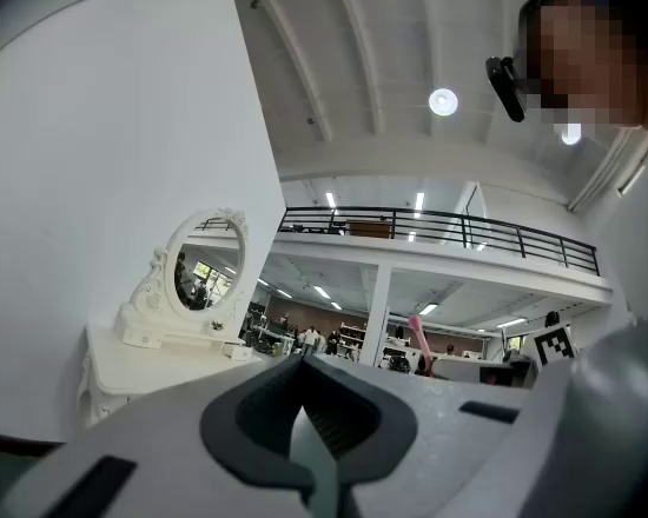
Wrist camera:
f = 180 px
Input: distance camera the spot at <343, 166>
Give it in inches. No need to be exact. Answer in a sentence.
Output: The spot at <343, 166> sits 170 inches from the camera.
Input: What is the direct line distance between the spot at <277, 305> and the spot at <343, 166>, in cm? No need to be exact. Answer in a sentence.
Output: The 3D distance between the spot at <277, 305> and the spot at <343, 166> comes to 531 centimeters.
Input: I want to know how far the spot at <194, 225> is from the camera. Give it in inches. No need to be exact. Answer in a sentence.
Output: The distance from the camera to the spot at <194, 225> is 29 inches.
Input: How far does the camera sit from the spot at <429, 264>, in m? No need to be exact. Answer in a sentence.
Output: The estimated depth of the spot at <429, 264> from the camera is 2.74 meters.
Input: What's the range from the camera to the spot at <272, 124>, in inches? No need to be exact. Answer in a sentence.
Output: The depth of the spot at <272, 124> is 156 inches.
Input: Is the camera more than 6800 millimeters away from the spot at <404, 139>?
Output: nope
